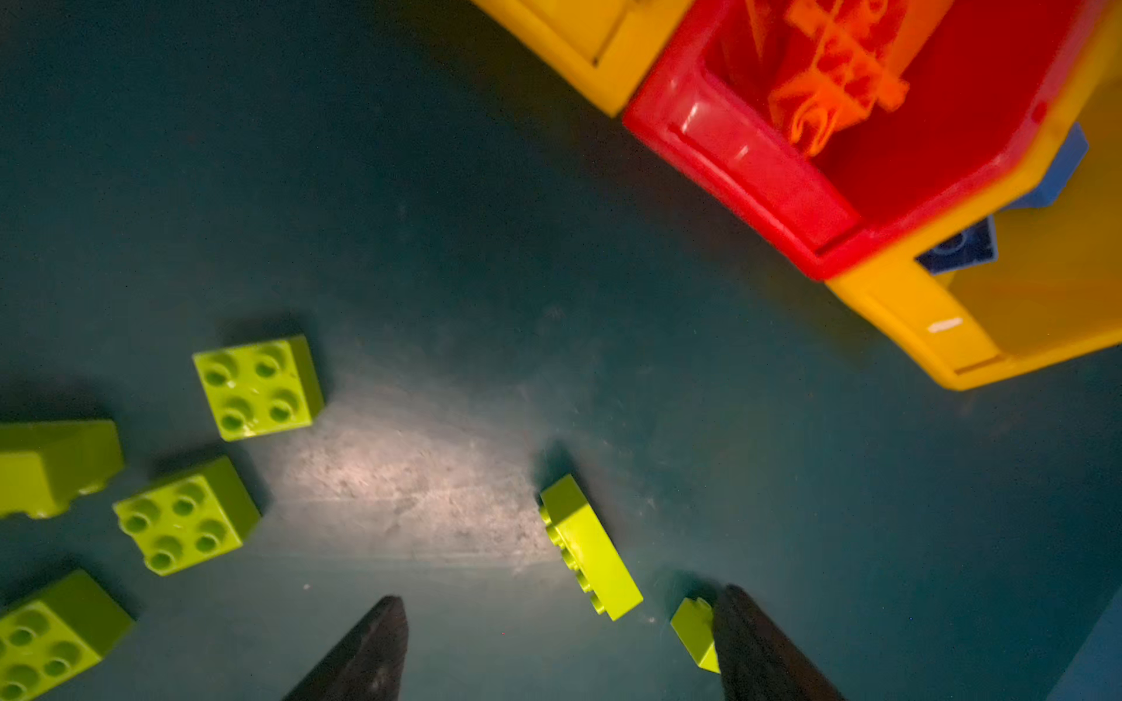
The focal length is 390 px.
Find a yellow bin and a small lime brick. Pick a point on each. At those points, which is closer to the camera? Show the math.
Yellow bin: pixel (987, 322), depth ≈ 20.8 cm
Small lime brick: pixel (193, 519), depth ≈ 15.3 cm
Depths: 15.3 < 20.8
Answer: small lime brick
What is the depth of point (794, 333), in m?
0.226
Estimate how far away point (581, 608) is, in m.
0.234
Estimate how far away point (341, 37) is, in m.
0.146
